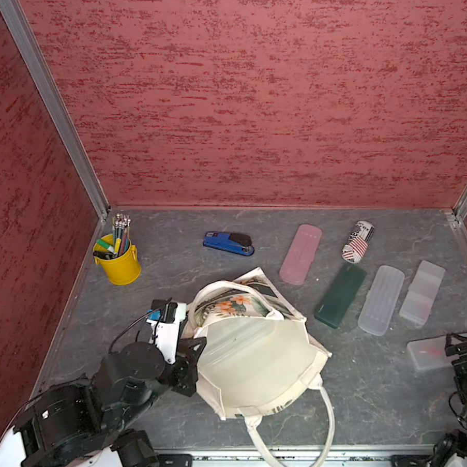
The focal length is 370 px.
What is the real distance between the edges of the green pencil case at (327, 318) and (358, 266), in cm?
18.4
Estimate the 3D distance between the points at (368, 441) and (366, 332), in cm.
25.5
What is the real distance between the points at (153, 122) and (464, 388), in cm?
96.7
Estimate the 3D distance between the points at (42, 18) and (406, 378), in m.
1.16
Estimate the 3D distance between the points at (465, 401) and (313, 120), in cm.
75.1
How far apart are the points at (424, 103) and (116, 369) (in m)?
0.95
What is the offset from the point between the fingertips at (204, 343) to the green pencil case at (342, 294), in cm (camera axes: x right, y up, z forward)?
32.0, 3.9, 36.7
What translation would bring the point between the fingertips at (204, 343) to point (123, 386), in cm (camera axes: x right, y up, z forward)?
-6.0, 0.6, -21.8
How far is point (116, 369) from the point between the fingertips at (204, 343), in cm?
23.6
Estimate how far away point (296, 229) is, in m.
1.16
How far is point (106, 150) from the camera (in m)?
1.10
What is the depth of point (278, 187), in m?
1.20
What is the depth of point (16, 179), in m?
0.83
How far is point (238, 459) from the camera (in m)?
0.79
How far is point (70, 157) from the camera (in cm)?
107.1
